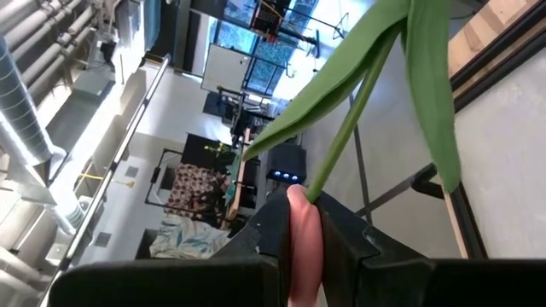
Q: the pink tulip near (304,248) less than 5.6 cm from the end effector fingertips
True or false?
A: True.
